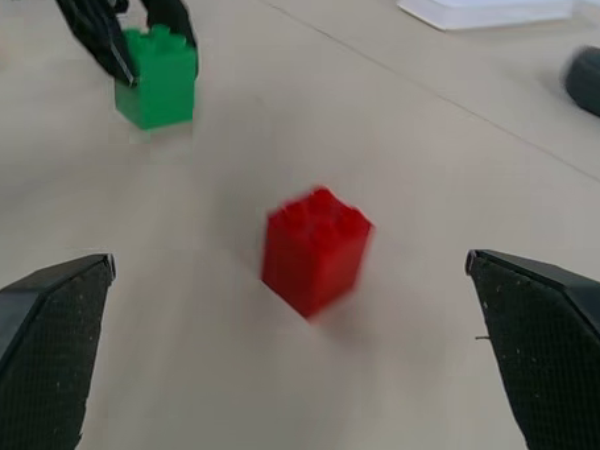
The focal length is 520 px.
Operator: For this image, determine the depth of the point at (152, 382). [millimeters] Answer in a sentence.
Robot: The distance from the camera to the point at (152, 382) is 180 millimeters.
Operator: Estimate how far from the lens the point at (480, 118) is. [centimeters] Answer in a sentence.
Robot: Looking through the camera, the point at (480, 118) is about 37 centimeters away.
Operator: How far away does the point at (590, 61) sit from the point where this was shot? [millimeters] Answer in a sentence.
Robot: The z-distance from the camera to the point at (590, 61) is 394 millimeters.
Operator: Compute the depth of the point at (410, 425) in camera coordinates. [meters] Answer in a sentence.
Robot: The z-distance from the camera to the point at (410, 425) is 0.18 meters.
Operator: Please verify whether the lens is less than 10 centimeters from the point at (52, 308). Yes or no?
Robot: yes
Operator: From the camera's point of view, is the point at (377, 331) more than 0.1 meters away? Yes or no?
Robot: yes
